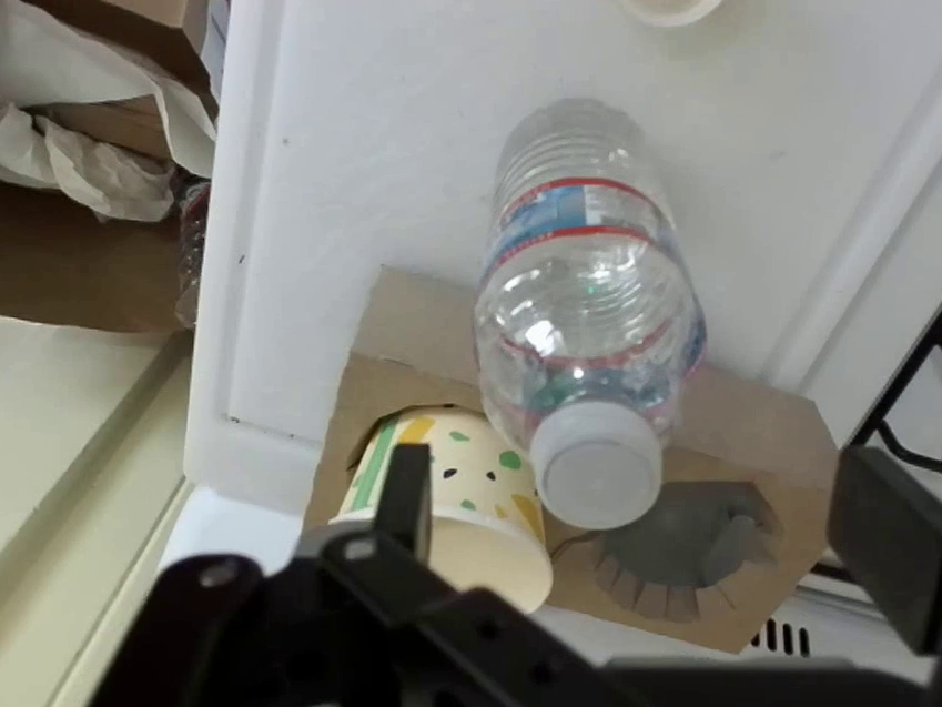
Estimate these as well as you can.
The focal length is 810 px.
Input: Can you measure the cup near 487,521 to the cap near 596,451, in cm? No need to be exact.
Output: 12 centimeters.
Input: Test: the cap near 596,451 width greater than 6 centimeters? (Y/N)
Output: N.
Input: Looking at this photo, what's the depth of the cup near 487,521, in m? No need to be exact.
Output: 0.28 meters.
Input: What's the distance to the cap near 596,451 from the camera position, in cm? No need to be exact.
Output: 17 centimeters.
